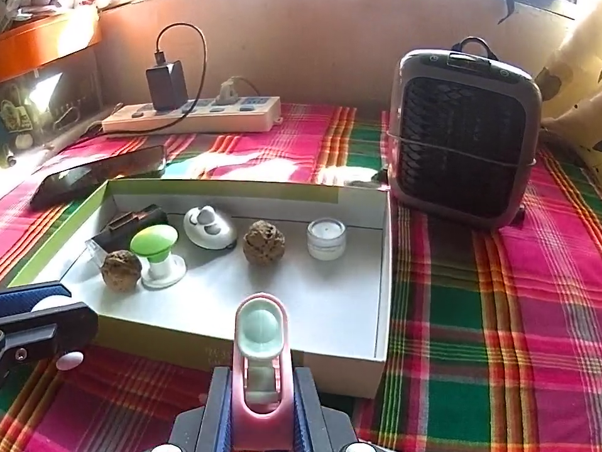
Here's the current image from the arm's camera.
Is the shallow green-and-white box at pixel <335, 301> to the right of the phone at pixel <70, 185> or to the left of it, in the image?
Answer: Right.
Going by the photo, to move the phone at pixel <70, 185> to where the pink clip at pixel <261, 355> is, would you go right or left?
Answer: Right.
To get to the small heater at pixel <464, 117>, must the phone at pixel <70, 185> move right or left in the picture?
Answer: Right.
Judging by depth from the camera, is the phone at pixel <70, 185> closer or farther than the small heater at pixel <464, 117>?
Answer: Farther.
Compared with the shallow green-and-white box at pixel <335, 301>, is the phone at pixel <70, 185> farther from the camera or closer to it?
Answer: Farther.
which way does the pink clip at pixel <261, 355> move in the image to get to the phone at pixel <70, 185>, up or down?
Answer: Up.
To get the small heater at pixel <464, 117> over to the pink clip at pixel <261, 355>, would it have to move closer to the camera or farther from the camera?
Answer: Closer.
